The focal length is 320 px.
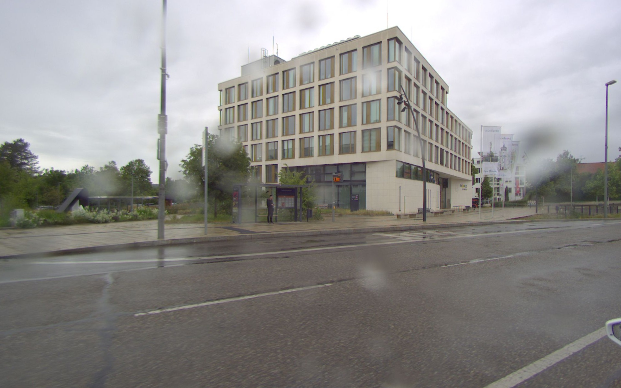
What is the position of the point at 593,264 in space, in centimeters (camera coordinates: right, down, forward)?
(631, 146, 715)

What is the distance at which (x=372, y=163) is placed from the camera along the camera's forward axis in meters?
38.4

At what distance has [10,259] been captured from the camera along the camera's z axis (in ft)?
24.2

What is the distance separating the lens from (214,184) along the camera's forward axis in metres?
22.1

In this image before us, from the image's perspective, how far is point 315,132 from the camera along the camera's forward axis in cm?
4272

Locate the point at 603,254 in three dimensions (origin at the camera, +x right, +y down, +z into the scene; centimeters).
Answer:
(749, 145, 821)

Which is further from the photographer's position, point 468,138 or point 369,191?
point 468,138

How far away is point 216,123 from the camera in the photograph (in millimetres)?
55132

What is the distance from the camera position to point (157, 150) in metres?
10.5

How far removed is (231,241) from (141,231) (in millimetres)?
4189

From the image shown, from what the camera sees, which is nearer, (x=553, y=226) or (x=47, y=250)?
(x=47, y=250)

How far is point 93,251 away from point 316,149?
35.2 meters

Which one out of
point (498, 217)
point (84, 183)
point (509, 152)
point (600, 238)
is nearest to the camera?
point (600, 238)

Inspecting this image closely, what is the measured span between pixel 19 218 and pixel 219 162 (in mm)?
11096

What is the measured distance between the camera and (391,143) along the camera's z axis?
36583 mm

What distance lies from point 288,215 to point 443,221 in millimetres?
11013

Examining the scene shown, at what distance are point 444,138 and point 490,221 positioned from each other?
4133 centimetres

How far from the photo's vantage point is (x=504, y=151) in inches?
1201

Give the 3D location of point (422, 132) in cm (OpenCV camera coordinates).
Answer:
(1543, -860, 4482)

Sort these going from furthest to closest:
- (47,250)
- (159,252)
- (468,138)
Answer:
(468,138), (159,252), (47,250)

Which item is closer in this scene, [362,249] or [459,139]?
[362,249]

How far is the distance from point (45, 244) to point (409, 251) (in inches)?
407

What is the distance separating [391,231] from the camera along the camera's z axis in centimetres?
1323
